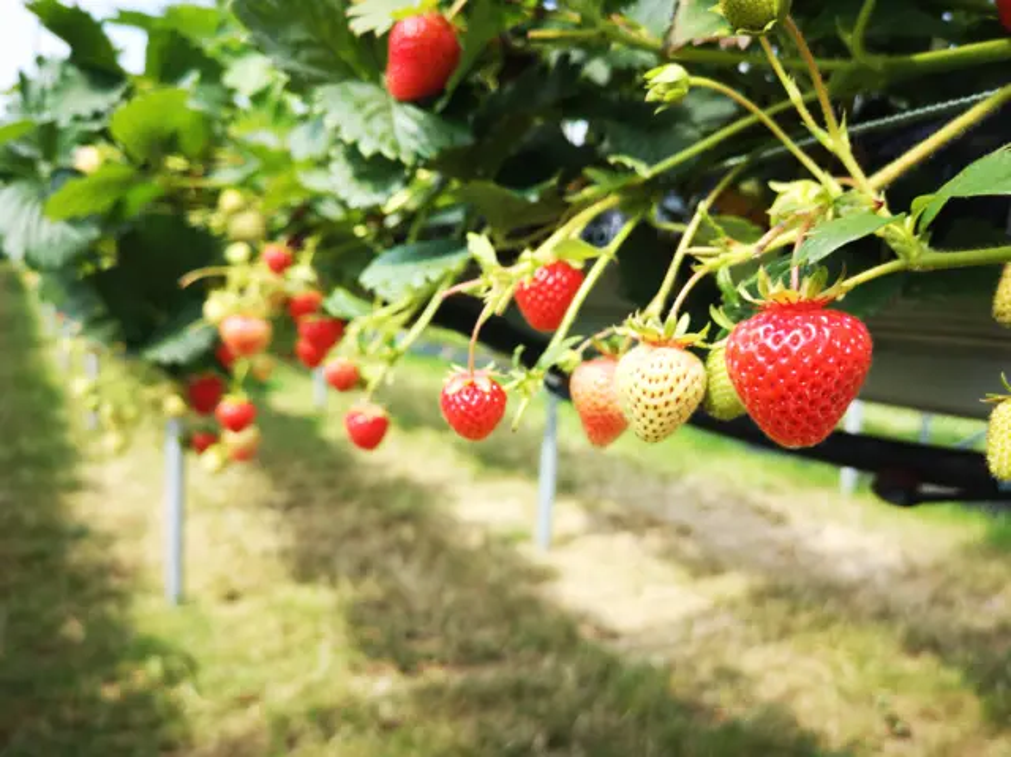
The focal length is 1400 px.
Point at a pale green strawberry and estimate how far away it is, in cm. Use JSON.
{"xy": [659, 389], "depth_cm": 43.2}
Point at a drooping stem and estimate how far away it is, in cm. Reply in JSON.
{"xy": [686, 244], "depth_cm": 45.5}
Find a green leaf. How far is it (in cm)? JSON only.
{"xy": [386, 124], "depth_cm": 55.3}
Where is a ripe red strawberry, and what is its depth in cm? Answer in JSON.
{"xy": [798, 369], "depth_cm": 40.1}
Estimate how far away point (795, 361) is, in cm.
40.0
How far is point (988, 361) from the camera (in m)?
0.608
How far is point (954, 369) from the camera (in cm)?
62.6
